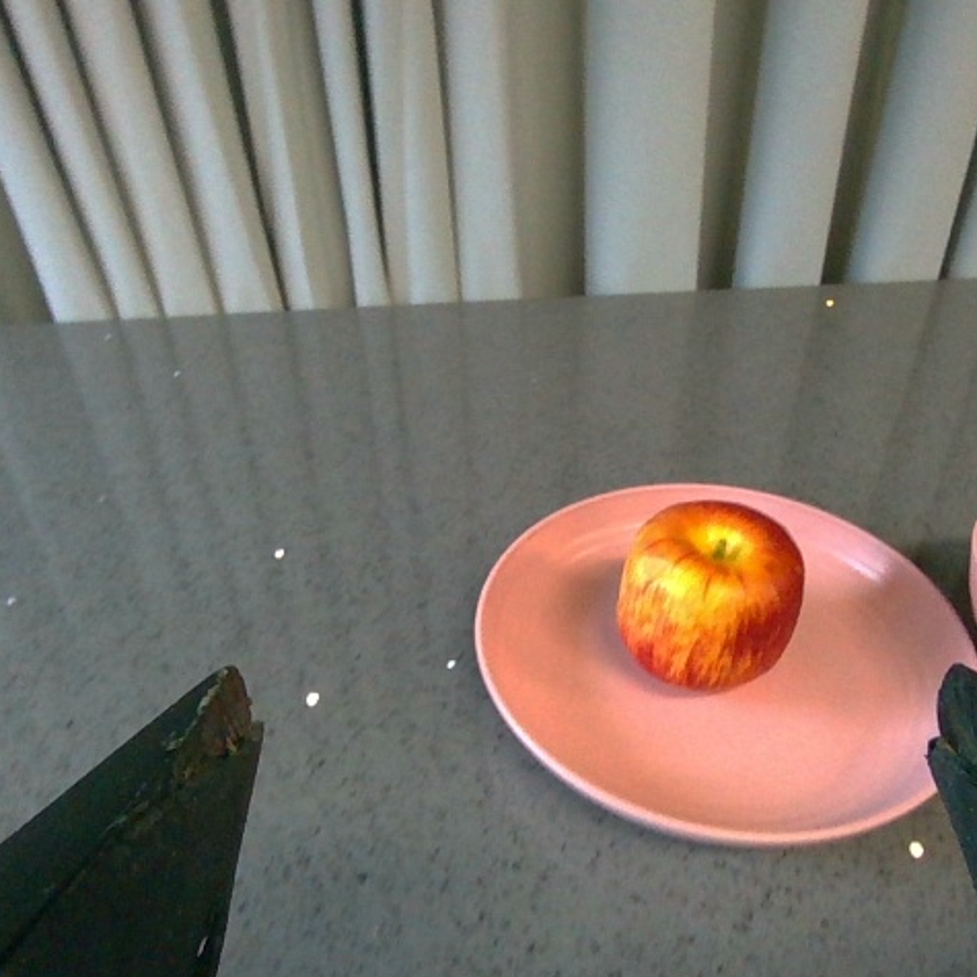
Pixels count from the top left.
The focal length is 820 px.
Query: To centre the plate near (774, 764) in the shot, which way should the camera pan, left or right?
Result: right
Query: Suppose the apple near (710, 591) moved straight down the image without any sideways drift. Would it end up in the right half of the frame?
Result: yes
